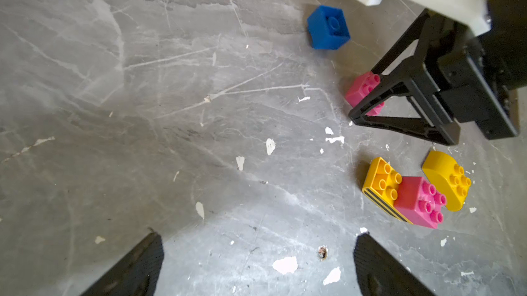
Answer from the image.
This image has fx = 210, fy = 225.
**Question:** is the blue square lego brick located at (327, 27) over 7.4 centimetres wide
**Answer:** nope

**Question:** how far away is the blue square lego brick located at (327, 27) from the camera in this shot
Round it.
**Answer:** 20 centimetres

